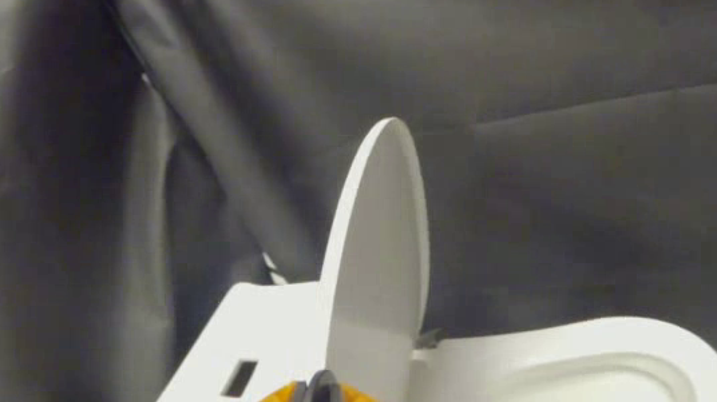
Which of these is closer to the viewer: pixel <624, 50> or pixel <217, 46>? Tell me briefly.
Pixel <624, 50>.
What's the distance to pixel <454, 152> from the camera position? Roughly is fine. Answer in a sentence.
Pixel <454, 152> sits about 18 in away.
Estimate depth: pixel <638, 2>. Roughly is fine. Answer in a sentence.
I'd say 13 in.
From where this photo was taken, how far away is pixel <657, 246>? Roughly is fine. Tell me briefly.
Approximately 17 in.
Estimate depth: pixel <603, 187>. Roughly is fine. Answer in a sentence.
I'd say 16 in.
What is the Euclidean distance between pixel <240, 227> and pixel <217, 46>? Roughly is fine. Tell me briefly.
Somewhere around 10 in.
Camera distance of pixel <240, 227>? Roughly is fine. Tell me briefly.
Roughly 21 in.
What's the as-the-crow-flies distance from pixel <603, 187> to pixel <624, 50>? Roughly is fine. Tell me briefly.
About 7 in.
